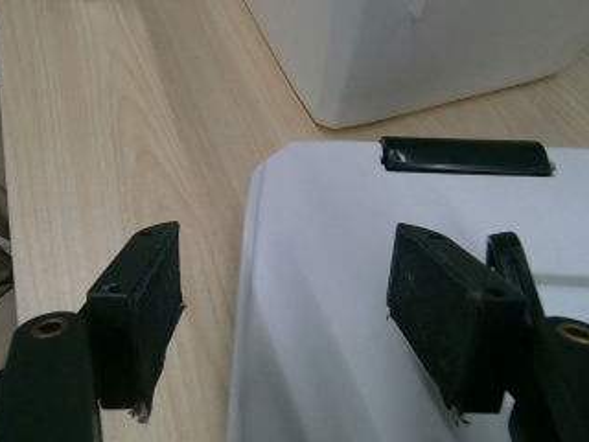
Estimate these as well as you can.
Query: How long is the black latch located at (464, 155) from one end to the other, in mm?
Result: 68 mm end to end.
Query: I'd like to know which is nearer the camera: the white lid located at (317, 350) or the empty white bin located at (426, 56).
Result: The white lid is the nearer one.
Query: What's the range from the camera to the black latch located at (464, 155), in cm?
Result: Approximately 16.6 cm.
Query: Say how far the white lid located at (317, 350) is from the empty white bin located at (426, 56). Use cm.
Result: About 13.7 cm.
